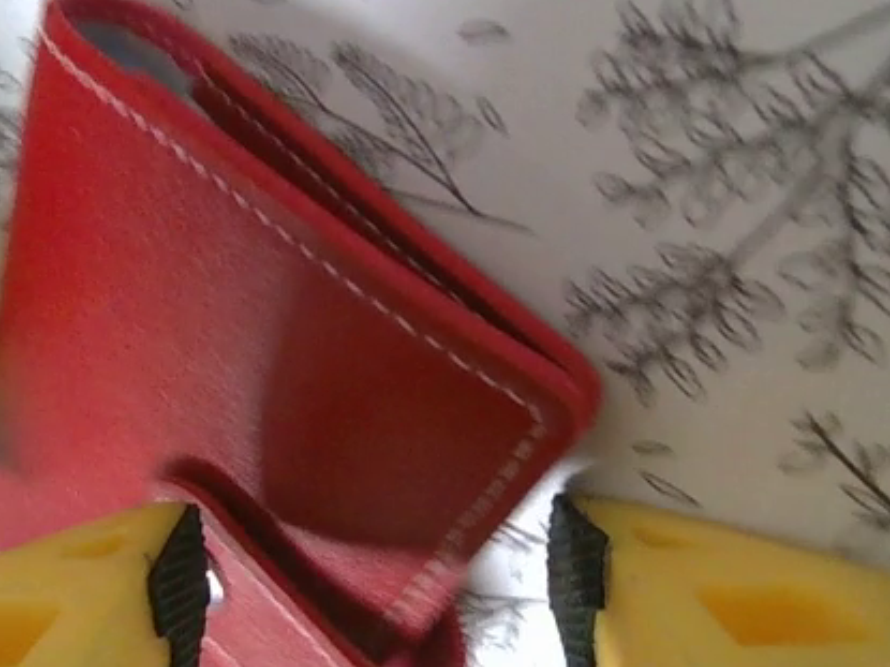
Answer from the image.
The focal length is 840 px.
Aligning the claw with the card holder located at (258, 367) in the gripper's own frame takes 0.01 metres left and 0.02 metres up.
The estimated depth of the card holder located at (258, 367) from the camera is 0.09 metres.
